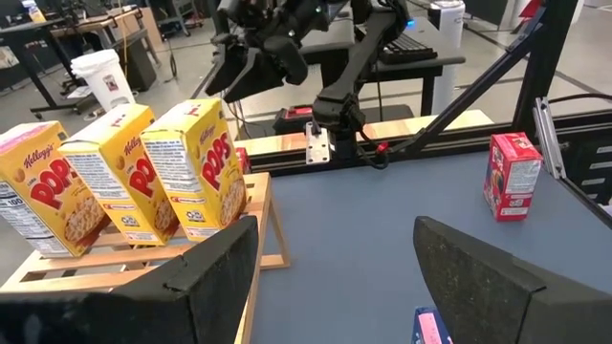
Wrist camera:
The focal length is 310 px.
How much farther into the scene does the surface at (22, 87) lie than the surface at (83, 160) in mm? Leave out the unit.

4052

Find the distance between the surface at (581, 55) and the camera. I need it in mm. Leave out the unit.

2963

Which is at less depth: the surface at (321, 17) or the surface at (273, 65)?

surface at (273, 65)

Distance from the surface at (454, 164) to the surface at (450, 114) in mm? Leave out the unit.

101

